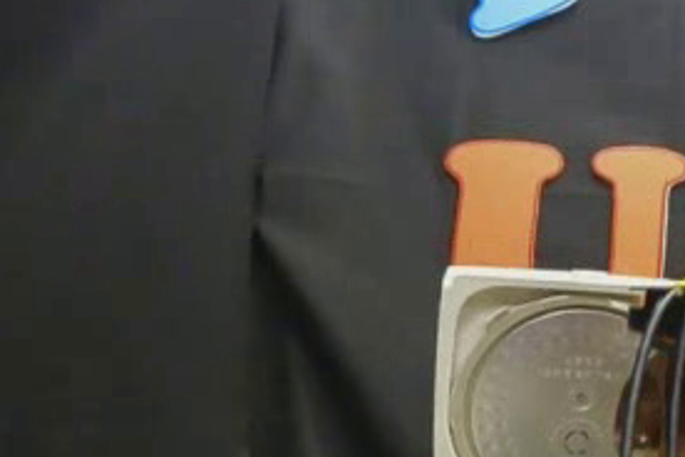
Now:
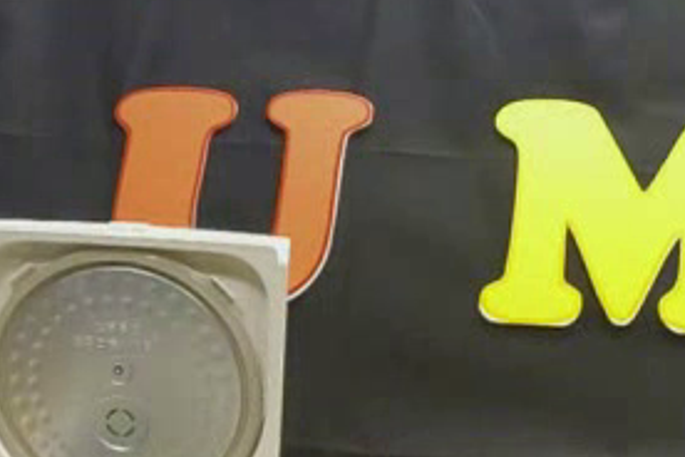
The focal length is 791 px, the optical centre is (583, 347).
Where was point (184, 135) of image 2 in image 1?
[516, 185]
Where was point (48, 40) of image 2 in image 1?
[357, 91]
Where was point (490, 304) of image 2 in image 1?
out of view
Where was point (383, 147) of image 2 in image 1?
out of view
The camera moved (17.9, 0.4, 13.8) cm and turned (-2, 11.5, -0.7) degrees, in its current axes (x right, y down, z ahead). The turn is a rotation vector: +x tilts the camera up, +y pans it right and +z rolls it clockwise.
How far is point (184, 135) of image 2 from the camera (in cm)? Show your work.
In image 1: (516, 185)
Lens distortion: too large to triangulate
Estimated depth ≈ 78.7 cm
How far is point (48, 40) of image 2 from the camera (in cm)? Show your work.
In image 1: (357, 91)
Lens distortion: too large to triangulate
Estimated depth ≈ 74.5 cm
